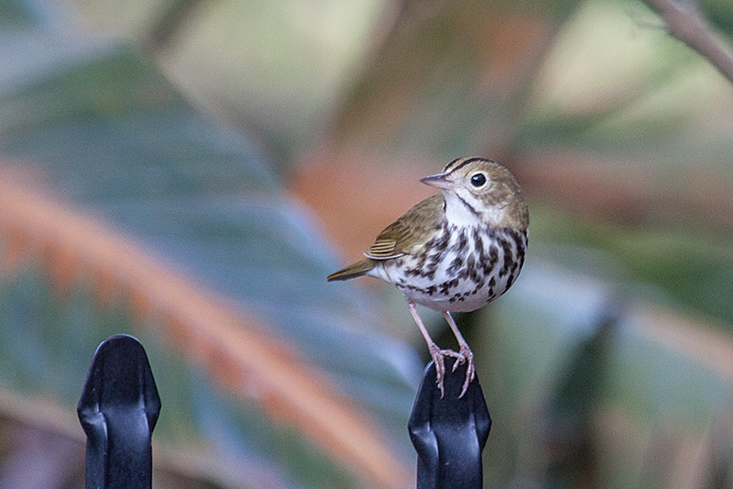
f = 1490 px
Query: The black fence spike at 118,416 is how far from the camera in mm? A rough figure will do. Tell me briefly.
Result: 494 mm, roughly.
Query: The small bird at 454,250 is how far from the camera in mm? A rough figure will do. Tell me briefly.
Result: 576 mm, roughly.
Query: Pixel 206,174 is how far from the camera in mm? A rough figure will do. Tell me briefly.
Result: 698 mm, roughly.
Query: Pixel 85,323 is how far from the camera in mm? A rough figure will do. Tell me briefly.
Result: 639 mm, roughly.
